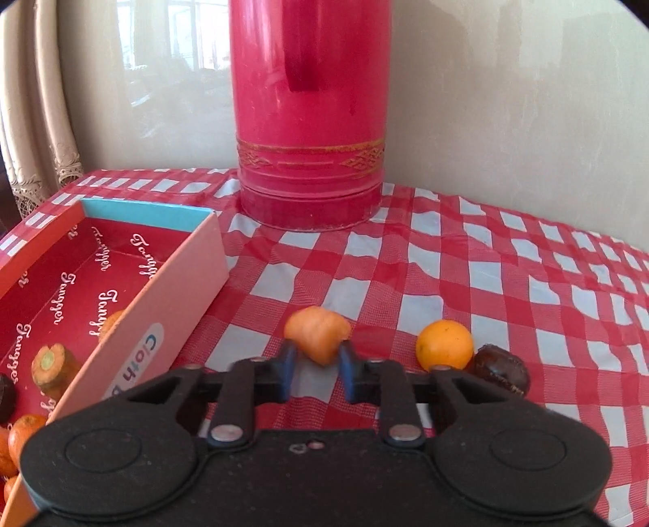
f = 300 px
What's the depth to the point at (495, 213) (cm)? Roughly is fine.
approximately 30 cm
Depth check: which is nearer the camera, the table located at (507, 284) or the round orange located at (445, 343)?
the round orange
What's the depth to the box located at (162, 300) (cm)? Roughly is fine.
approximately 14 cm
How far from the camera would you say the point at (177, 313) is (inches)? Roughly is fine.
approximately 6 in
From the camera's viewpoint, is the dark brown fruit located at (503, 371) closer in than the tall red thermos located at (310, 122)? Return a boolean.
true
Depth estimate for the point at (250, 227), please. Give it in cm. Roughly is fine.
approximately 27 cm
